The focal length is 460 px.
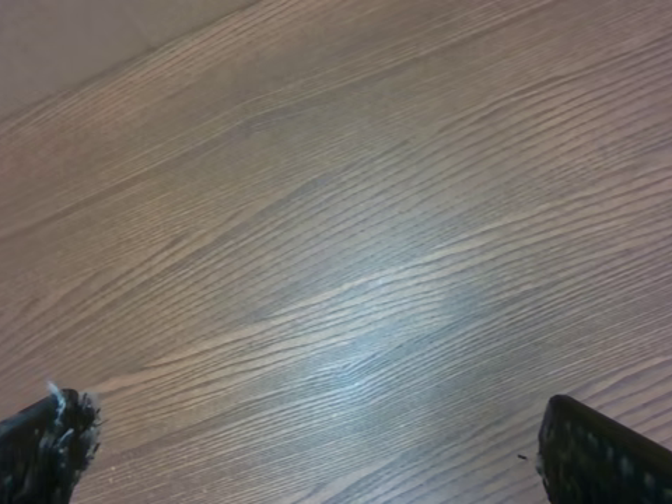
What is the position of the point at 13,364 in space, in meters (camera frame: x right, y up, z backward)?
(-0.356, -0.124, -0.486)

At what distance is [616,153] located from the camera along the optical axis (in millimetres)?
449

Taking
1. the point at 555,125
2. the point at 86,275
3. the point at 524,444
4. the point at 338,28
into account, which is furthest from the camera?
the point at 338,28

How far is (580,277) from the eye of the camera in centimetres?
42.5

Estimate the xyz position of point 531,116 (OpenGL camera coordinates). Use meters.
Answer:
(0.201, 0.139, -0.471)

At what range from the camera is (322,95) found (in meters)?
0.515

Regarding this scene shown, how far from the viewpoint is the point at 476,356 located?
421 mm

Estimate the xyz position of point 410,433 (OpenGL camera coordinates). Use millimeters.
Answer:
(67, -164, -412)

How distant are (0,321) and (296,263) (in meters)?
0.349

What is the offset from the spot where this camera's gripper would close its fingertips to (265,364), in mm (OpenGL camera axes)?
(-67, -77, -352)

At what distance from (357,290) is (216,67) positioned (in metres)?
0.325

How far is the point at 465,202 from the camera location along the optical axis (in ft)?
1.505

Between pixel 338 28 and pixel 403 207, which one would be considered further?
pixel 338 28

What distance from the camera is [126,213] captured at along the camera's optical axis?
1.685ft

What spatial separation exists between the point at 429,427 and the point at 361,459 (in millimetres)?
68

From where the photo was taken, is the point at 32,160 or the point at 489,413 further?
the point at 32,160

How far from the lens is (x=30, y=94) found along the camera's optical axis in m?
0.561

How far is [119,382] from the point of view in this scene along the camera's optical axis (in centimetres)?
46.4

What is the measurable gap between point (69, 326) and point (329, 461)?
316mm

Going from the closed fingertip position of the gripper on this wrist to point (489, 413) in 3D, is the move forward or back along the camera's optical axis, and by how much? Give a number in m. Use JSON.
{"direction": "forward", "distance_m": 0.312}

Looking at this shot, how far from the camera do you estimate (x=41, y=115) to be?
0.569 m

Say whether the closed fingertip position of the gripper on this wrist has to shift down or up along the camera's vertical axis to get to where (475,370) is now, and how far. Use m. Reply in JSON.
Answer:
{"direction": "down", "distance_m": 0.074}

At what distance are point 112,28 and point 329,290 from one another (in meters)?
0.404

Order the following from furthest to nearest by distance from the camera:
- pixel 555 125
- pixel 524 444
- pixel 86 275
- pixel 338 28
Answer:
1. pixel 338 28
2. pixel 86 275
3. pixel 555 125
4. pixel 524 444

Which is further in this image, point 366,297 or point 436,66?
point 436,66

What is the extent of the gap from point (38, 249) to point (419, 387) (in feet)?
1.493

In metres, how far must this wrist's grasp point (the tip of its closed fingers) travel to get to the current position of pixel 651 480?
0.056
